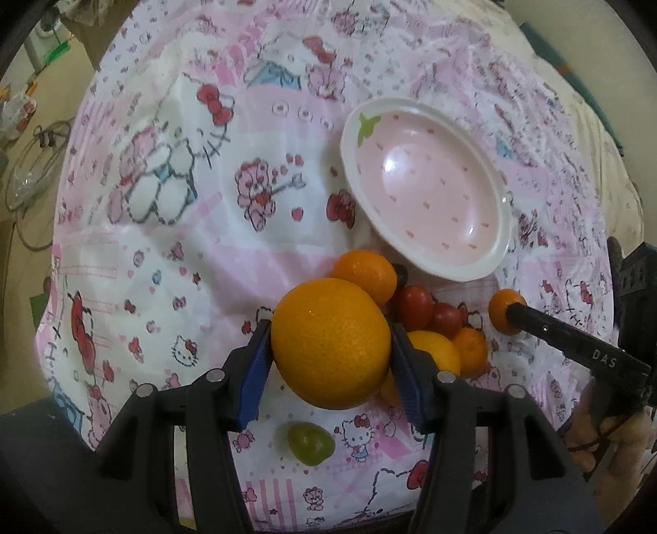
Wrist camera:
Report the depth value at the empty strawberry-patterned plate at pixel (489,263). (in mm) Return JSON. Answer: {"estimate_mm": 200}
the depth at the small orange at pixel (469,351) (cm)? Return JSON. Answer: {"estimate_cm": 17.5}
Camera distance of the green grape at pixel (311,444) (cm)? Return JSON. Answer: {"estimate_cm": 13.0}
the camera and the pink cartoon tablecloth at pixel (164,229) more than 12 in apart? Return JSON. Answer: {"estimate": false}
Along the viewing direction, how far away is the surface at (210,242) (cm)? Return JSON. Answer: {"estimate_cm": 14.4}
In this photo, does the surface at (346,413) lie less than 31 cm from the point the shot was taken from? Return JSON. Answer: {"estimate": true}
